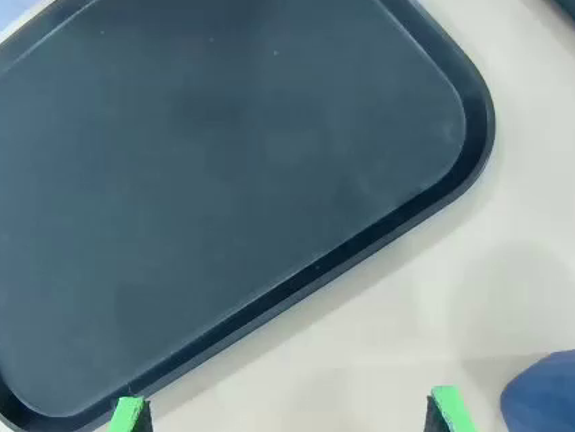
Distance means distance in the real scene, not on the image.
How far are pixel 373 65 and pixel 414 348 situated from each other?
15.8 centimetres

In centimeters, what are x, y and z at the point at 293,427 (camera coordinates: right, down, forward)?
(0.3, 10.7, 23.5)

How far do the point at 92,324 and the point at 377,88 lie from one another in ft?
0.679

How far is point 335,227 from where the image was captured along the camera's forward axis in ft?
0.832

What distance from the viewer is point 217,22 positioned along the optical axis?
0.291 meters

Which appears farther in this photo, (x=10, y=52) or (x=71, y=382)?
(x=10, y=52)

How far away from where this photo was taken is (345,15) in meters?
0.283

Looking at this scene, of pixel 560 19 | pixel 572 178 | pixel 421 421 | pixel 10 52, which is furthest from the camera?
pixel 10 52

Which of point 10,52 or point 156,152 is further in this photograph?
point 10,52

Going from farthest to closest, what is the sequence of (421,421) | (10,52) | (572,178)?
(10,52) > (572,178) > (421,421)

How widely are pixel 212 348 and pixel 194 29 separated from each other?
0.193 meters

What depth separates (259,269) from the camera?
0.253m

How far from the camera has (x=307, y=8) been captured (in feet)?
0.940

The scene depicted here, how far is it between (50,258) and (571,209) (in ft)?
0.991

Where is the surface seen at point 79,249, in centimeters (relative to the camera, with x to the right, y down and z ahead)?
(-12.0, 1.7, 26.7)

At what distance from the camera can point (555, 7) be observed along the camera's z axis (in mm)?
276

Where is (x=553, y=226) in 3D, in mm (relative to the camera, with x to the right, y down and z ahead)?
(147, 3, 244)

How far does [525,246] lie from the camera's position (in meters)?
0.243

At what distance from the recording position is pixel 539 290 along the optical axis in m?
0.237

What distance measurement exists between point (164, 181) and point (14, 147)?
11.6cm

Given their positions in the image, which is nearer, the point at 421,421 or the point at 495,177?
the point at 421,421

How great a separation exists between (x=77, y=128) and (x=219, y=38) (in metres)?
0.103

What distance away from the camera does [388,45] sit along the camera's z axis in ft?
0.903
